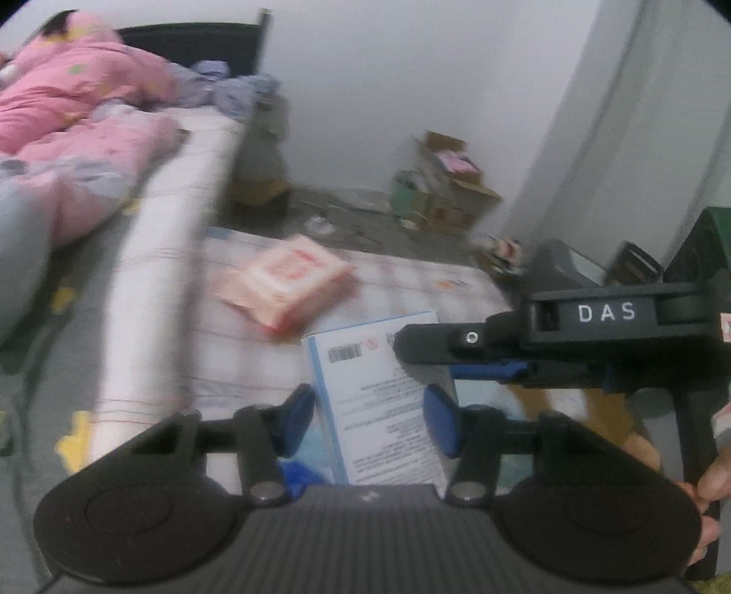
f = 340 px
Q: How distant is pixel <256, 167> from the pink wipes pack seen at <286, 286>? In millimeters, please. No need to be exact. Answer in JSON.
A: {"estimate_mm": 1571}
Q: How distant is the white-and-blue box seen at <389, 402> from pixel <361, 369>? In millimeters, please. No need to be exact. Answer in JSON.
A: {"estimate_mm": 19}
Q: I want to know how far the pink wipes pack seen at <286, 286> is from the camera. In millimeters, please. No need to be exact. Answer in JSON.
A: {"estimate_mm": 441}
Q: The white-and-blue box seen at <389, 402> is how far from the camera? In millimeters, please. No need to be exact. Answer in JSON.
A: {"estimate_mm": 145}
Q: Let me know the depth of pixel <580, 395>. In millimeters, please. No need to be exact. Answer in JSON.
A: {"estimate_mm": 452}
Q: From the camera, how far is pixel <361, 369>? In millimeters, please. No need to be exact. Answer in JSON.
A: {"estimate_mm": 147}
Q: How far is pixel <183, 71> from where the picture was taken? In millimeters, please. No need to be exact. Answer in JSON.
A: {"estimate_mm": 1094}
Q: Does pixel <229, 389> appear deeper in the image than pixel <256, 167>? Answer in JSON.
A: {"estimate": false}
